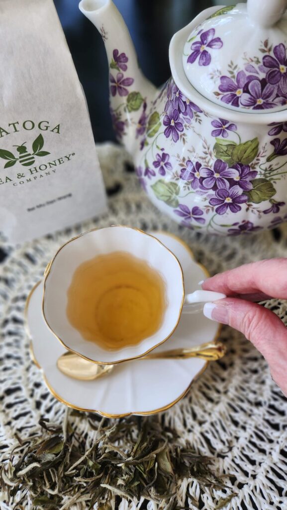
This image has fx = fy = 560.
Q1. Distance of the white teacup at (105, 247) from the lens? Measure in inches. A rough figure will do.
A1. 16 in

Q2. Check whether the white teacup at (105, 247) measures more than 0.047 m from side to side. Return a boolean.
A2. True

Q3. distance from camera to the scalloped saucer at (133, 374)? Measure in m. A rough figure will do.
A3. 0.40 m

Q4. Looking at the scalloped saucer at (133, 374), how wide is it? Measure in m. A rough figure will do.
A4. 0.13 m

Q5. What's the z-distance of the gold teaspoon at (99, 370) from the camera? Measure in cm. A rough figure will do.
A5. 40 cm

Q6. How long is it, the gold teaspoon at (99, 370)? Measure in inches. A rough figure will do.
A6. 5 in

